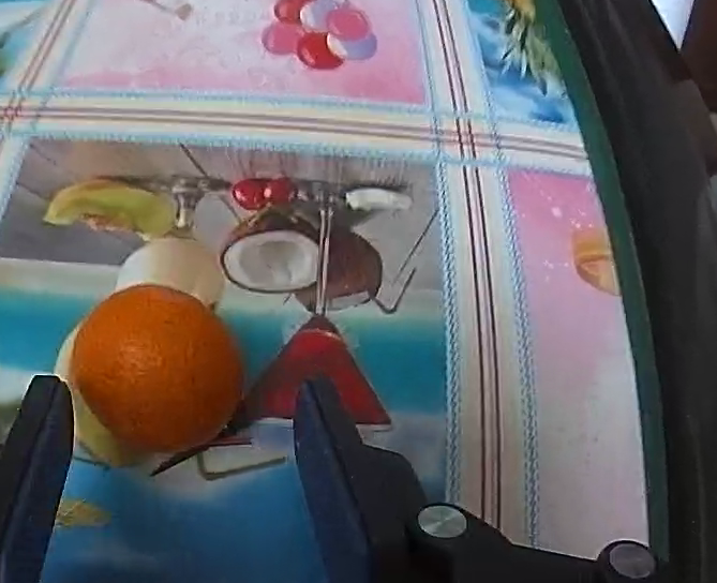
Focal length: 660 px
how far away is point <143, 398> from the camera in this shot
11cm from the camera.
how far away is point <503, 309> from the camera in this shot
17cm from the camera.
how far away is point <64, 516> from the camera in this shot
13cm from the camera.
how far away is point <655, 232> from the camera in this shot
18cm from the camera.
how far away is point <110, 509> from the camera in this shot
13cm from the camera.
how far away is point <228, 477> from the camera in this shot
14cm from the camera.
